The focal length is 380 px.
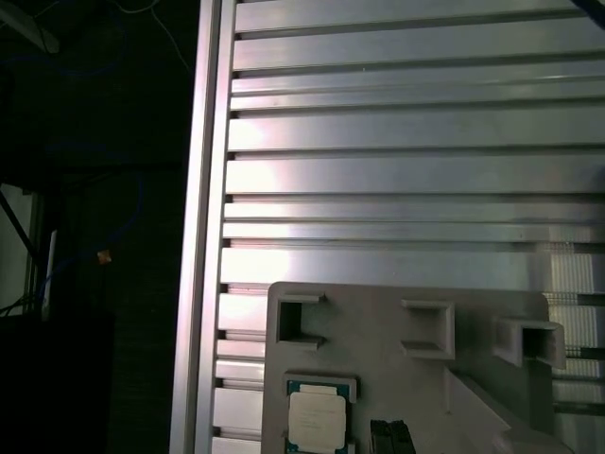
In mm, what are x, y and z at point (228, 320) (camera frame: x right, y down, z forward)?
(-64, 74, 314)

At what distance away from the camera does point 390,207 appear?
31.0 cm

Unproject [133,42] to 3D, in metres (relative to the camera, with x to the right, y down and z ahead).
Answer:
(-0.629, -0.696, 1.358)

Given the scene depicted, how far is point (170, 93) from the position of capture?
1.348 meters

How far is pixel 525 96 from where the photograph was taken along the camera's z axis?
310 millimetres

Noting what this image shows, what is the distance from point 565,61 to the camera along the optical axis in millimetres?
310

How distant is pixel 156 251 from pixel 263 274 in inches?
42.71

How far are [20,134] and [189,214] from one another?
1.445 meters

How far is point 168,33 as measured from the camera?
1357 mm

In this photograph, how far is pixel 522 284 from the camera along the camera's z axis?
1.009ft

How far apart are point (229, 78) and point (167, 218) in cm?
105.2

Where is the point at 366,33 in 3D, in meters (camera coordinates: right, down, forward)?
(0.052, -0.168, 0.315)

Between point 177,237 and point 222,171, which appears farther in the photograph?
point 177,237

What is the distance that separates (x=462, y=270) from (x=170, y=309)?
115.5 centimetres

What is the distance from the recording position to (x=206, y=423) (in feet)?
1.009

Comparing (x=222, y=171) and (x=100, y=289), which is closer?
(x=222, y=171)

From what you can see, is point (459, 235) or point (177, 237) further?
point (177, 237)

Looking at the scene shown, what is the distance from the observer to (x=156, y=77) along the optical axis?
4.430ft

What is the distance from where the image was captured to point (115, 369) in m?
1.269

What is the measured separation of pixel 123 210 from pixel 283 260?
1.165m
